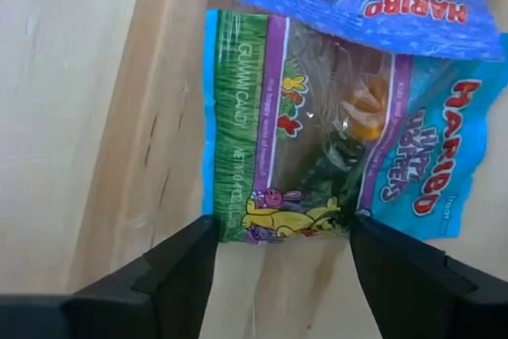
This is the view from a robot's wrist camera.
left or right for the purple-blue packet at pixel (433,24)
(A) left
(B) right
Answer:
(B) right
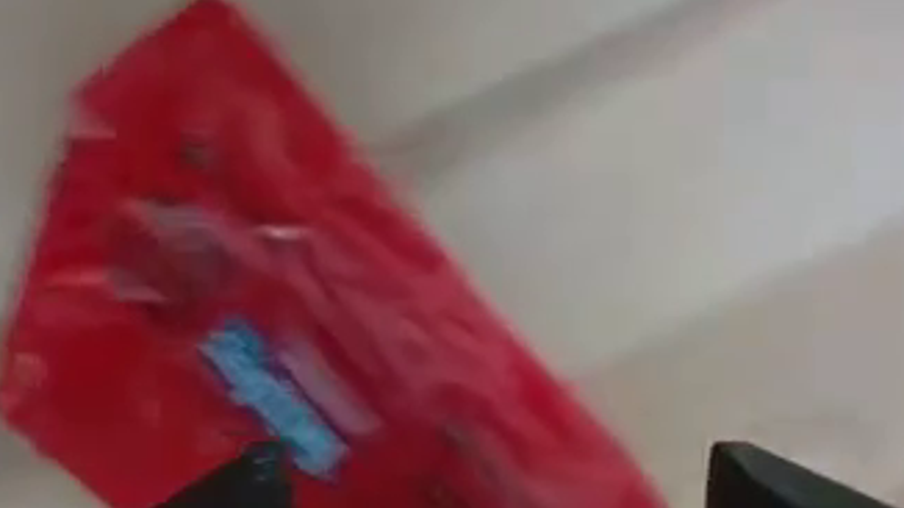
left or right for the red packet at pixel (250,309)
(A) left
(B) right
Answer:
(A) left
